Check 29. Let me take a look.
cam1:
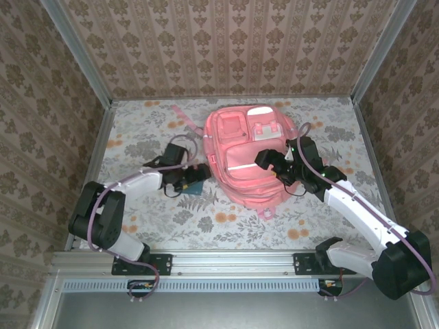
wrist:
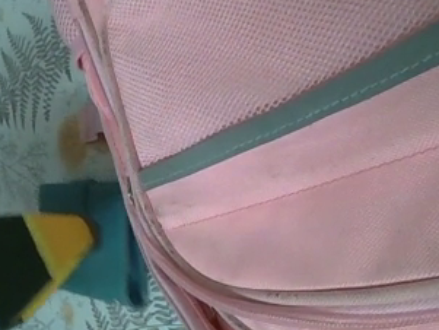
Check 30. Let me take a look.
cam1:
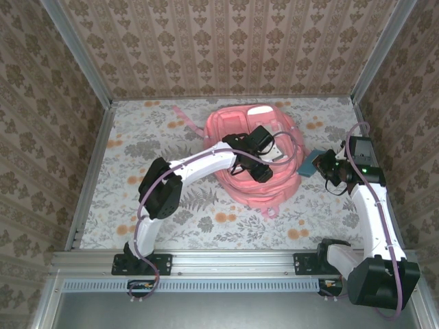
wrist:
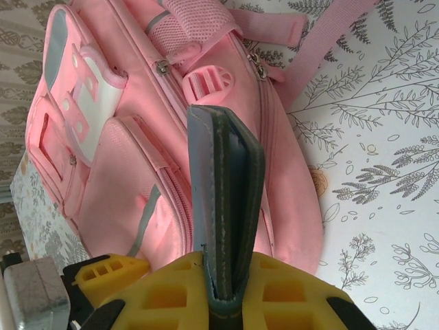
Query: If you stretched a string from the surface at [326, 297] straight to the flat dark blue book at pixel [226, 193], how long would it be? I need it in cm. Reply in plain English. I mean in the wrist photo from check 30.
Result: The flat dark blue book at pixel [226, 193] lies at a distance from the surface at [326, 297] of about 3.4 cm.
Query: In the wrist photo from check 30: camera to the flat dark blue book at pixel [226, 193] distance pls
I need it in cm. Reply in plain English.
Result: Looking through the camera, the flat dark blue book at pixel [226, 193] is about 6.4 cm away.
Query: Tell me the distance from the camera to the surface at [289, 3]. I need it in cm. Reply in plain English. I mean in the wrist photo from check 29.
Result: In camera coordinates, the surface at [289, 3] has a depth of 17.2 cm.
